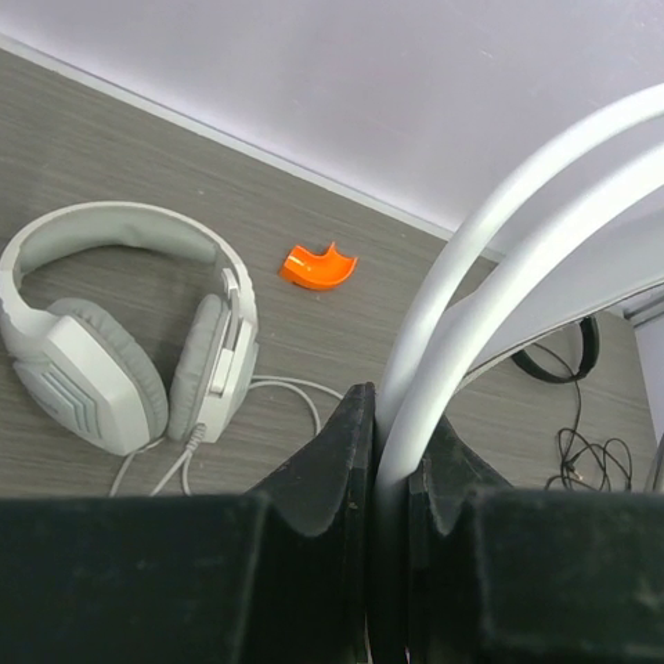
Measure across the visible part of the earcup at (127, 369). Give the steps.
Actual size ≈ 10.3 cm
Opposite edges: (69, 297), (167, 419)
Size in the image = √((167 − 69)² + (419 − 297)²) = 156 px
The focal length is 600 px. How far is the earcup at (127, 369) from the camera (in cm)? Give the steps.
Depth = focal length × actual size / size in the image = 600 × 10.3 / 156 = 39.6 cm
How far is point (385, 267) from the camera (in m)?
0.686
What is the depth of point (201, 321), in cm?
42.9
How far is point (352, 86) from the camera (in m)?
0.599
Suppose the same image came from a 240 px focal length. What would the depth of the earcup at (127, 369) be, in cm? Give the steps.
Depth = focal length × actual size / size in the image = 240 × 10.3 / 156 = 15.8 cm
